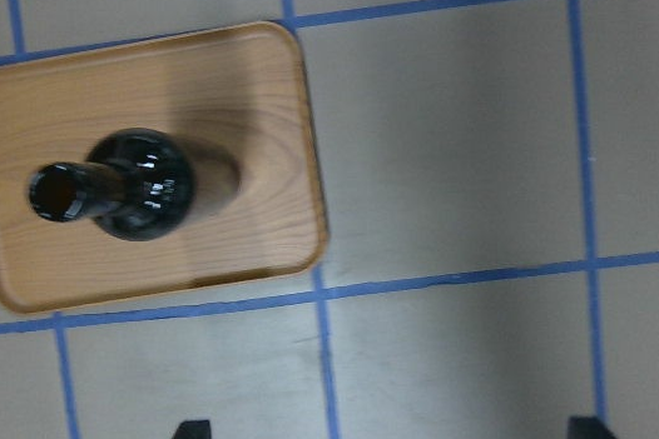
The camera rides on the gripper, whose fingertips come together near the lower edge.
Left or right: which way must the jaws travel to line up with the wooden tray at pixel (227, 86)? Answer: left
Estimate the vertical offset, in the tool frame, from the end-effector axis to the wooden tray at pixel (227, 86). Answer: up: 0.140 metres
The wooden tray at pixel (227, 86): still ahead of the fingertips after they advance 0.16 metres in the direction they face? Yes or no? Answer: yes
